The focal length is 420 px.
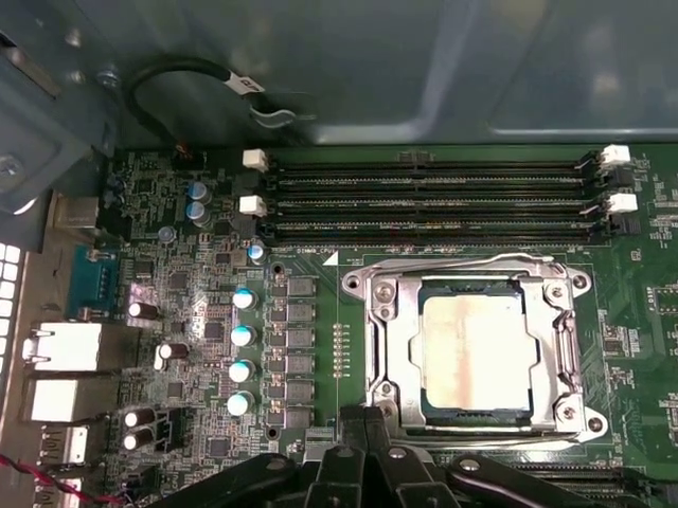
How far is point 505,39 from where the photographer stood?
0.128m

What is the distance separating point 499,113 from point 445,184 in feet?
0.115

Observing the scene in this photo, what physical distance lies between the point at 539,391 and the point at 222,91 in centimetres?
16.3

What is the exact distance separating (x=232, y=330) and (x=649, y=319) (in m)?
0.171

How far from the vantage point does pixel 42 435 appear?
0.500 ft

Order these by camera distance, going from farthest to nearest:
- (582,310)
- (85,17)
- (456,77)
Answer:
(582,310)
(456,77)
(85,17)

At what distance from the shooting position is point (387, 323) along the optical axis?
16.8cm

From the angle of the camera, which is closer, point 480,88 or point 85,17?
point 85,17

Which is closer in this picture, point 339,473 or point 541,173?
point 339,473

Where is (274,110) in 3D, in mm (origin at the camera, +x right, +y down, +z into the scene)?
(-25, -60, 170)

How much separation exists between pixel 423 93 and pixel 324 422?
0.436ft

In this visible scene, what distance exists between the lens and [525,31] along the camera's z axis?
0.409 feet

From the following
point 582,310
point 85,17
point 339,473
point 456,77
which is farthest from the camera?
point 582,310

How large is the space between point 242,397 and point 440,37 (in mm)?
144

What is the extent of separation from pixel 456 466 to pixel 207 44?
14.3cm

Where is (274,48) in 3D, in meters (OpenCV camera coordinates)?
(-0.020, -0.068, 0.136)

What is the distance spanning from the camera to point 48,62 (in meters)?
0.120

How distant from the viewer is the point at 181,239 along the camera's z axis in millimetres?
184

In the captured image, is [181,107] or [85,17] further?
[181,107]

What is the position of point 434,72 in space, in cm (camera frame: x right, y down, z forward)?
(3.4, -6.5, 14.6)

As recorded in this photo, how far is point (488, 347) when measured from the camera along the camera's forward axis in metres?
0.162

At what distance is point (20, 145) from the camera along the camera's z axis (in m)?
0.120

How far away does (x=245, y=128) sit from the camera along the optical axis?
7.05 inches
